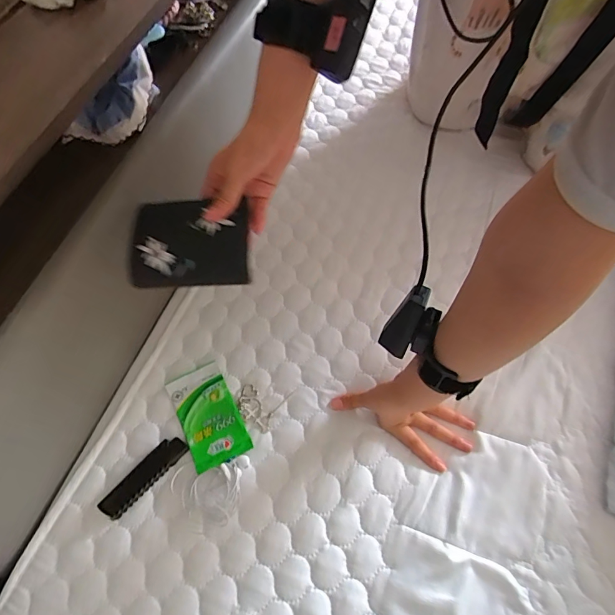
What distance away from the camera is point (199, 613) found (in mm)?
418

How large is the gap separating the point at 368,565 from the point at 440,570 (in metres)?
0.07

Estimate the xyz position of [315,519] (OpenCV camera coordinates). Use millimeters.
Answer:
(9, 232, 457)

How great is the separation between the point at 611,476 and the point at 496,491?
0.417ft

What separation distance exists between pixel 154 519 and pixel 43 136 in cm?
39.1

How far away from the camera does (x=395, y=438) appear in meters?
0.50

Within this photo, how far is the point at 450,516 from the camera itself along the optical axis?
453mm

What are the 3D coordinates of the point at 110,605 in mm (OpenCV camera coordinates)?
(-200, 302, 422)

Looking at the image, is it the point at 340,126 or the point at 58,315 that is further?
the point at 340,126

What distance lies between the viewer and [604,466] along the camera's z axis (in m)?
0.46

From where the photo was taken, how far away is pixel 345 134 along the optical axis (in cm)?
70.3

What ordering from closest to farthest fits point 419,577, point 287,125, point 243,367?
1. point 287,125
2. point 419,577
3. point 243,367

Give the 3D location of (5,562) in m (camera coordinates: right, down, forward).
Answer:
(-0.314, 0.265, 0.433)

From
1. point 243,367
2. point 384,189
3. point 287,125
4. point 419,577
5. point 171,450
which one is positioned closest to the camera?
point 287,125

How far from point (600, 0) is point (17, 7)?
0.60 m

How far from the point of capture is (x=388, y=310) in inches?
22.14

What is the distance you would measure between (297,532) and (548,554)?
264 millimetres

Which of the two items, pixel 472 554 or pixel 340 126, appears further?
pixel 340 126

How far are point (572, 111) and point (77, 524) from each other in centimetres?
77.2

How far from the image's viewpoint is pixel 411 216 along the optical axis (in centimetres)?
63.3

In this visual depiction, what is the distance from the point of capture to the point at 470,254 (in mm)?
604

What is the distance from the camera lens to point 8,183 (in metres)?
0.32

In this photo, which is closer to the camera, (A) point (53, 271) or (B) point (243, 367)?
(A) point (53, 271)
